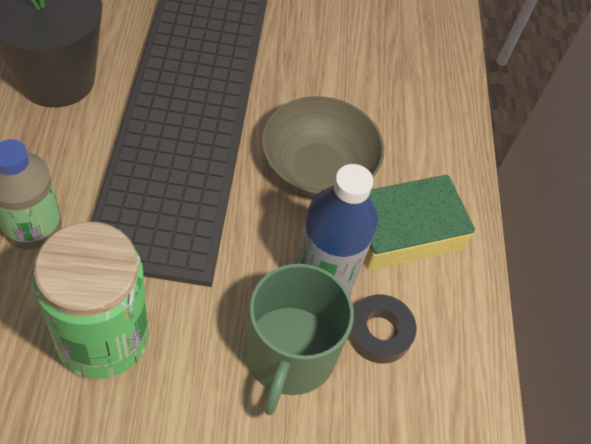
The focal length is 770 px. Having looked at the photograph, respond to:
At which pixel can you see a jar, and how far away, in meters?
[93, 299], 0.584 meters

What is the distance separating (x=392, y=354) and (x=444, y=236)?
0.441 feet

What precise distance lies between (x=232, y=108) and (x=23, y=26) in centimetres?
23.4

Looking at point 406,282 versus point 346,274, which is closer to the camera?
point 346,274

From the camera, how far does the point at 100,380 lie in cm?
69.9

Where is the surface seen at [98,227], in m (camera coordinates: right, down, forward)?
(-0.157, 0.004, 0.617)

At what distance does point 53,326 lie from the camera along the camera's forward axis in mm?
618

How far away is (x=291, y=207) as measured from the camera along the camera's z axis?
0.822 metres

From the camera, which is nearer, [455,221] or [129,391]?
[129,391]

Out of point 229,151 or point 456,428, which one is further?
point 229,151

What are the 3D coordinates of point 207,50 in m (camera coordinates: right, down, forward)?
(-0.103, -0.202, 0.904)

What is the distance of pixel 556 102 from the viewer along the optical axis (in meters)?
1.272

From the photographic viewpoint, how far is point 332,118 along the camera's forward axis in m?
0.866

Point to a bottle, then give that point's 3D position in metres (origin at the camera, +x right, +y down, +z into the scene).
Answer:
[22, 195], at (-0.244, -0.024, 0.688)

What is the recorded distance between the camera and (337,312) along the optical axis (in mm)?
709

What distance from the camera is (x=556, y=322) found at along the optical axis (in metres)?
1.179

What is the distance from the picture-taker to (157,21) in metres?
0.923

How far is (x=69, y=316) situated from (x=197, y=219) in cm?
21.9

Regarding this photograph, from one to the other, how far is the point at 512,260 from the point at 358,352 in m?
0.734
